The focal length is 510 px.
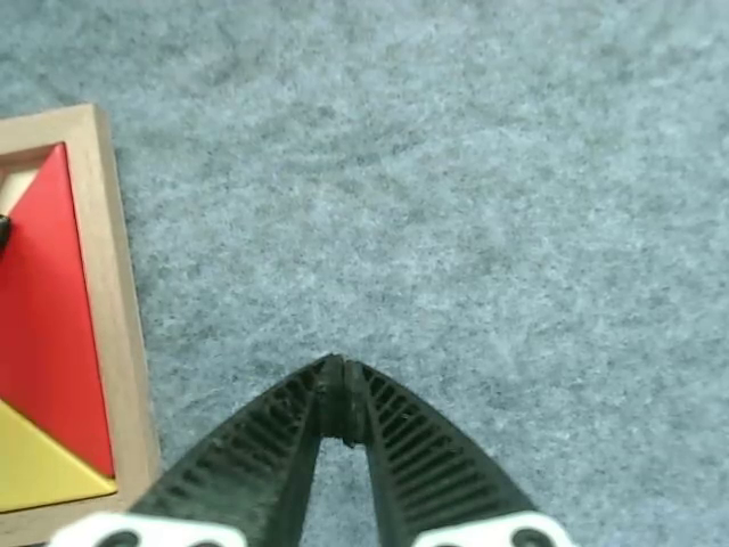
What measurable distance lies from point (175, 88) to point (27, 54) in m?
0.050

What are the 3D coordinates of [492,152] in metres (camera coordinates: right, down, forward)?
(0.034, -0.036, 0.152)

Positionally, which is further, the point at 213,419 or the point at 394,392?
the point at 213,419

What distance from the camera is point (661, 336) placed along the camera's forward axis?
0.144m

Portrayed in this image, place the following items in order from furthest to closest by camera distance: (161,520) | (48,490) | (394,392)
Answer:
(48,490), (394,392), (161,520)

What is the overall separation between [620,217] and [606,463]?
0.069m

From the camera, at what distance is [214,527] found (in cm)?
7.4

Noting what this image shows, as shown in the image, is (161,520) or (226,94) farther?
(226,94)

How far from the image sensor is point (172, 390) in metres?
0.150

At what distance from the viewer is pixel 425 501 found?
3.27 inches

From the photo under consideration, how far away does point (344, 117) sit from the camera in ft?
0.507

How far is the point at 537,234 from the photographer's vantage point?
148mm

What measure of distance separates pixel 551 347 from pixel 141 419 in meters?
0.116

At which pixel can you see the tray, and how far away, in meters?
[120,296], 0.145 meters

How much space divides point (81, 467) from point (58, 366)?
2.8 centimetres

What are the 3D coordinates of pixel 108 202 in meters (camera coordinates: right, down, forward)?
(-0.077, -0.021, 0.148)

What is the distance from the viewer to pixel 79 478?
140 mm

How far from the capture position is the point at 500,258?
5.83 inches
